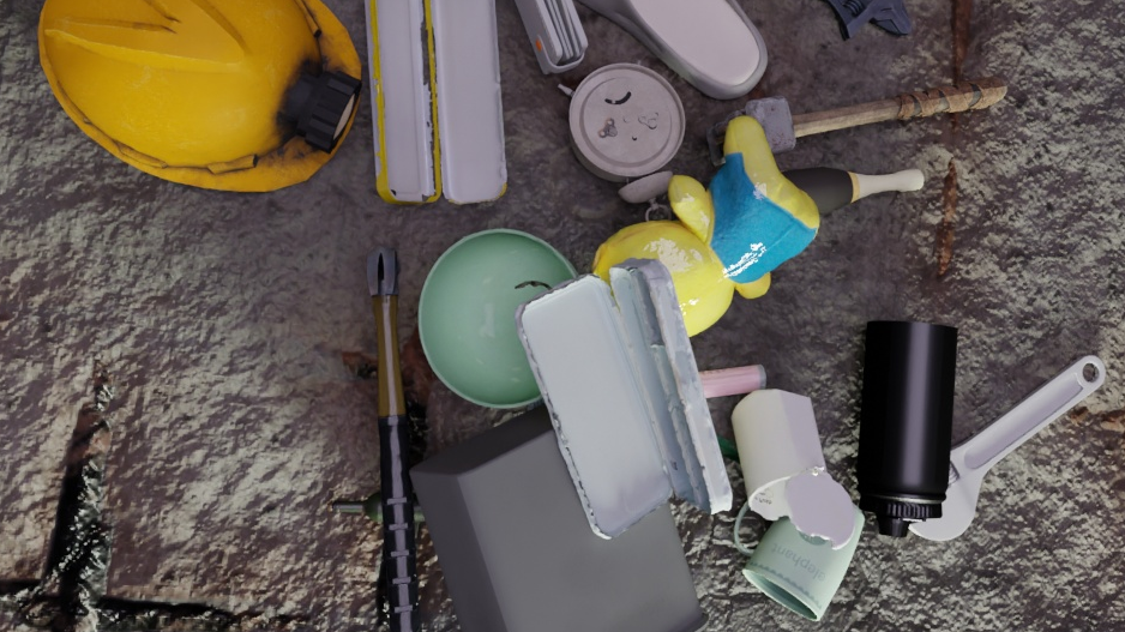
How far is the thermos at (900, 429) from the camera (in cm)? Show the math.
Opposite edges: (911, 321), (900, 537)
Actual span parallel to the image plane ~ 20.4 cm
Span in the image = sqrt((911 - 900)**2 + (537 - 321)**2) = 216 px
Focal length ~ 1100 px
Distance from the camera = focal length * actual span / span in the image = 1100 * 20.4 / 216 = 103.9 cm
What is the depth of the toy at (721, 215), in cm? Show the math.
Opposite edges: (600, 279), (759, 123)
Actual span parallel to the image plane ~ 19.1 cm
Span in the image = sqrt((759 - 600)**2 + (279 - 123)**2) = 223 px
Distance from the camera = focal length * actual span / span in the image = 1100 * 19.1 / 223 = 94.2 cm
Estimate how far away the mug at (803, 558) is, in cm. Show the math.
Opposite edges: (853, 505), (794, 612)
Actual span parallel to the image plane ~ 11.3 cm
Span in the image = sqrt((853 - 794)**2 + (612 - 505)**2) = 122 px
Distance from the camera = focal length * actual span / span in the image = 1100 * 11.3 / 122 = 101.9 cm
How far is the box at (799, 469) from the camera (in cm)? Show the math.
Opposite edges: (768, 389), (836, 549)
Actual span parallel to the image plane ~ 15.3 cm
Span in the image = sqrt((836 - 768)**2 + (549 - 389)**2) = 174 px
Distance from the camera = focal length * actual span / span in the image = 1100 * 15.3 / 174 = 96.7 cm
